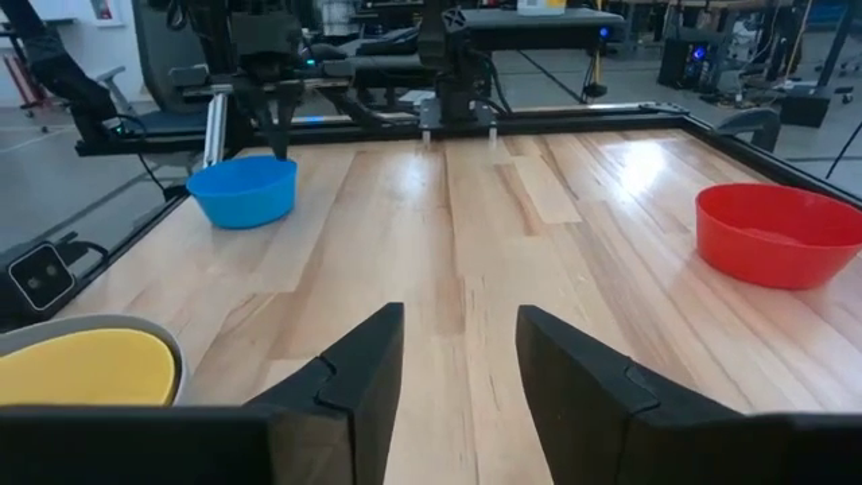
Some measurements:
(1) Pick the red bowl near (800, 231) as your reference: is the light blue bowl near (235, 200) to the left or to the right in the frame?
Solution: Left.
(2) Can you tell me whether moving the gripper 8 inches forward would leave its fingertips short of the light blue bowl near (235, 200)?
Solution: Yes.
